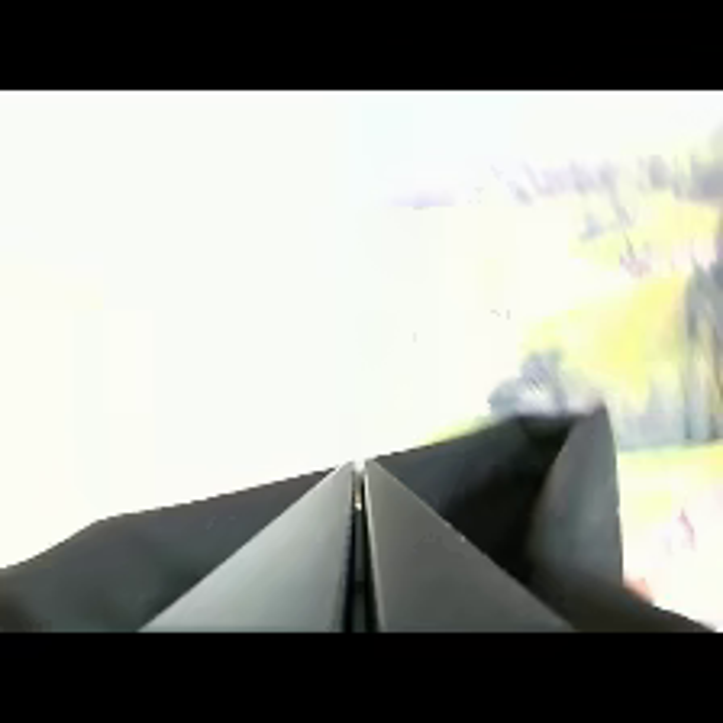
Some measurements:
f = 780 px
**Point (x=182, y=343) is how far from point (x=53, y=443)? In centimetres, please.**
It's about 7.1 cm.

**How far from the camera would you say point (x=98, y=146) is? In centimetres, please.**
It's roughly 33.9 cm from the lens.

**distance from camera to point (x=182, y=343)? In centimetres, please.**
Point (x=182, y=343) sits about 35.7 cm away.

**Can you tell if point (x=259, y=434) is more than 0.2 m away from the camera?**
Yes.

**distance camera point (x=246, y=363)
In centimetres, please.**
It's 36.5 cm away.

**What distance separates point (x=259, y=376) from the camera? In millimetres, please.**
The depth is 366 mm.

